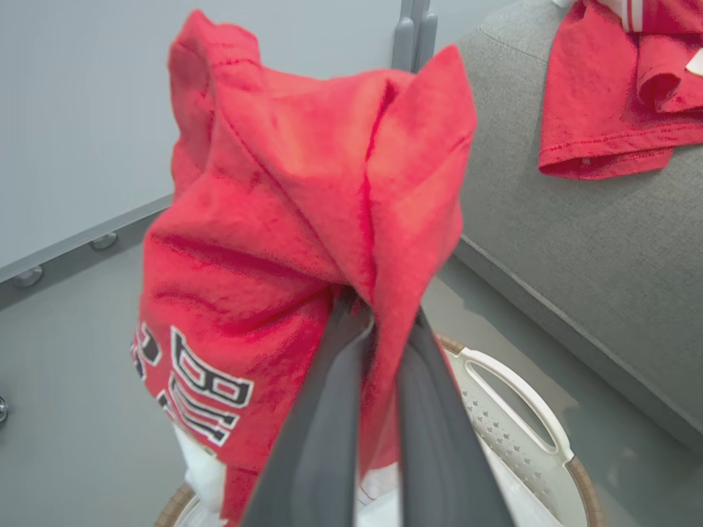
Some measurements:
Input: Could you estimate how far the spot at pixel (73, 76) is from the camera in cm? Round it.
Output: 37
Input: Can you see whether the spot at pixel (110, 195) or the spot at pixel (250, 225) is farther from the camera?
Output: spot at pixel (110, 195)
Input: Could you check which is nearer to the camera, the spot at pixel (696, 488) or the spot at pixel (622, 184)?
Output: spot at pixel (622, 184)
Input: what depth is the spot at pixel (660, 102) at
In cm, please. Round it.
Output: 24
